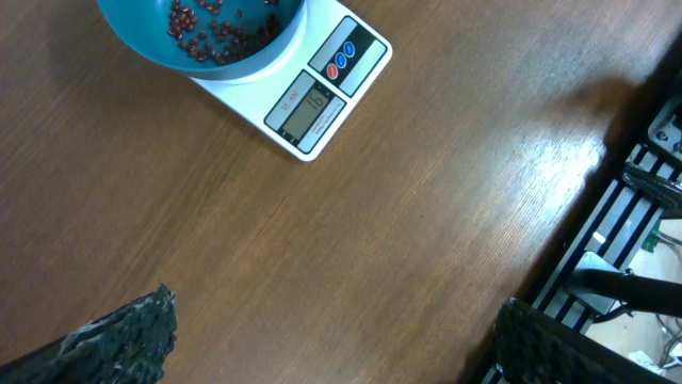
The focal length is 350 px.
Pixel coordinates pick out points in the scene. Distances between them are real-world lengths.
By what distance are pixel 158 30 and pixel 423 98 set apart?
0.870ft

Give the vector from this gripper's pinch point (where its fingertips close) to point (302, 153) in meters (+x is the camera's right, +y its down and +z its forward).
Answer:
(-0.039, -0.073, 0.250)

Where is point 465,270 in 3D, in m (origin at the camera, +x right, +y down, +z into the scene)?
(0.127, 0.080, 0.357)

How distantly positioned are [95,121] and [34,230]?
125 millimetres

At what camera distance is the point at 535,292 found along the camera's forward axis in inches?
13.67

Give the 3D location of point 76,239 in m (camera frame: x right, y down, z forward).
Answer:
(-0.268, 0.047, 0.345)

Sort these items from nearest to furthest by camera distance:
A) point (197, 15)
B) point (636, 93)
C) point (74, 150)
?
point (197, 15)
point (74, 150)
point (636, 93)

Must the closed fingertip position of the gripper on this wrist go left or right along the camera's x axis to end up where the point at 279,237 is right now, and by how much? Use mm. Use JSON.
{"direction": "left", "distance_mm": 62}

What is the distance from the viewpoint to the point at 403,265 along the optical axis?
1.164 feet

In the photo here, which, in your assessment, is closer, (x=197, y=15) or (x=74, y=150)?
(x=197, y=15)

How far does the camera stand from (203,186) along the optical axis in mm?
354

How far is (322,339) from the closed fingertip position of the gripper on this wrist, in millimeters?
275

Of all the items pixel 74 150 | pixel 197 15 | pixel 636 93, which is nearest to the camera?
pixel 197 15

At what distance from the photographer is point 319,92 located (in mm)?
348

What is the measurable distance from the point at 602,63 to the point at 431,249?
0.935 feet

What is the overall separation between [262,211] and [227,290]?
86 millimetres

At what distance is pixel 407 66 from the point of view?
373mm

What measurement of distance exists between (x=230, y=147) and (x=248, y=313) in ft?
0.554

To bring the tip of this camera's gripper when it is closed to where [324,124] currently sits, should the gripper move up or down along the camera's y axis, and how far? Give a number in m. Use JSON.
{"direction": "up", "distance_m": 0.102}

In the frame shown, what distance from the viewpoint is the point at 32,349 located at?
33.4cm

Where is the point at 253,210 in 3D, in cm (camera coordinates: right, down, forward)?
(-9.1, 1.9, 35.4)

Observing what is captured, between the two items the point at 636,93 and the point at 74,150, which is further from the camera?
the point at 636,93

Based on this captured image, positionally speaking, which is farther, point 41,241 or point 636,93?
point 636,93

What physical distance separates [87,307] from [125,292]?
3.9 centimetres

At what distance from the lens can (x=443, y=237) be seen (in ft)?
1.176

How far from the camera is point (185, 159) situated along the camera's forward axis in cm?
35.6

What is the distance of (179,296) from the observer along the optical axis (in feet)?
1.128
